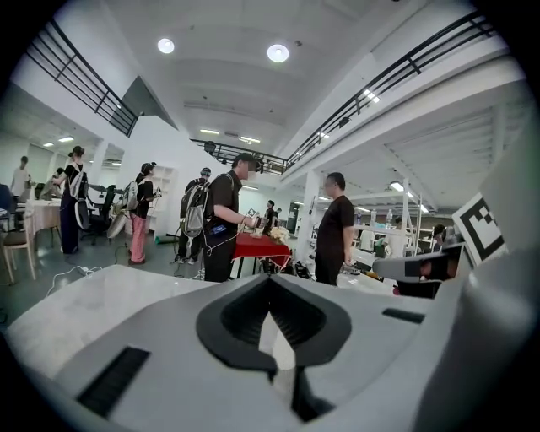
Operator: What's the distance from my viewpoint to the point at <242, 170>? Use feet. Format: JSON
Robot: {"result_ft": 3.7}
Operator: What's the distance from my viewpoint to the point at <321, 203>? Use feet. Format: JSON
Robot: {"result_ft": 8.6}
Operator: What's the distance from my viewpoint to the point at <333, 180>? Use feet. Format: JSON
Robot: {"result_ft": 4.3}
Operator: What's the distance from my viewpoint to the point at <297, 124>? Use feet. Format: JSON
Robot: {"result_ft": 16.4}
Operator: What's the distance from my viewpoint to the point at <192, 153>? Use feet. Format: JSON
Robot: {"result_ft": 10.0}
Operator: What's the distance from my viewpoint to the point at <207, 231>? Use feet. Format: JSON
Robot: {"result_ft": 3.3}
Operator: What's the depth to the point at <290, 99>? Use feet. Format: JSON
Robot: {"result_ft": 14.0}
